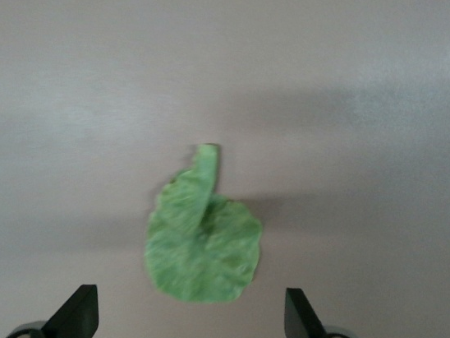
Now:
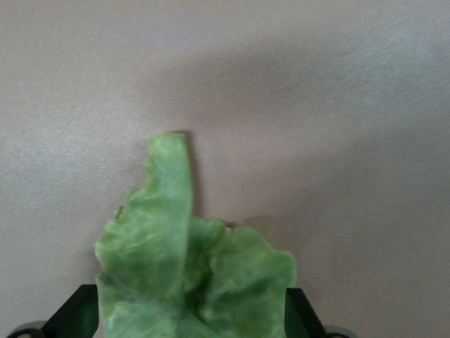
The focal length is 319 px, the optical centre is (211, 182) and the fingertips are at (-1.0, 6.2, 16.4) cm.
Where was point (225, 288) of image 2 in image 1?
[220, 234]
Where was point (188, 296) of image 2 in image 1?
[199, 235]
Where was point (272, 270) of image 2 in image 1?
[248, 230]
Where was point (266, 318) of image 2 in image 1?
[239, 257]
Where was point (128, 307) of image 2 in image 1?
[162, 235]
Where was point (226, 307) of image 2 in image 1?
[218, 245]
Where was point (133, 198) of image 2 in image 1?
[183, 175]
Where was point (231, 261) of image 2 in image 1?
[227, 219]
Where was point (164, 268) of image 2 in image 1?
[190, 215]
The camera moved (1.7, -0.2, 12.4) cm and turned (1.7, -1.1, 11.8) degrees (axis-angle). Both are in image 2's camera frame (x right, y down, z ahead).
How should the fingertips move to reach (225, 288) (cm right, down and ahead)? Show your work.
Match in image 1: (220, 234)
Lens distortion: small
With the camera's turn undone = (220, 234) rotated by (-1.7, 1.1, -11.8) degrees = (238, 240)
Shift in y = 240 - 288 = -48 px
Pixels from centre = 240 - 182 = 58 px
Depth = (focal length * move down - pixels from centre * move ahead) / shift = (319 * (-0.2) - 58 * 12.4) / (-48) = (-63.8 - 719.2) / (-48) = -783 / (-48) = 16.3 cm
Right of the camera = (x - centre x) * depth / focal length = (225 - 211) * 16.3 / 319 = 0.7 cm
Down from the camera = (y - centre y) * depth / focal length = (288 - 182) * 16.3 / 319 = 5.4 cm
Offset = (right, down, depth) - fingertips = (0.7, 5.4, 16.3) - (-1.0, 6.2, 16.4) = (1.7, -0.8, -0.1) cm
Between the fingers? yes
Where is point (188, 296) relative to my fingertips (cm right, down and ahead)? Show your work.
Match in image 1: (199, 235)
Lens distortion: small
With the camera's turn undone = (199, 235) rotated by (-1.7, 1.1, -11.8) degrees = (217, 245)
Shift in y = 245 - 296 = -51 px
Pixels from centre = 245 - 182 = 63 px
Depth = (focal length * move down - pixels from centre * move ahead) / shift = (319 * (-0.2) - 63 * 12.4) / (-51) = (-63.8 - 781.2) / (-51) = -845 / (-51) = 16.6 cm
Right of the camera = (x - centre x) * depth / focal length = (188 - 211) * 16.6 / 319 = -1.2 cm
Down from the camera = (y - centre y) * depth / focal length = (296 - 182) * 16.6 / 319 = 5.9 cm
Offset = (right, down, depth) - fingertips = (-1.2, 5.9, 16.6) - (-1.0, 6.2, 16.4) = (-0.2, -0.3, 0.2) cm
Between the fingers? yes
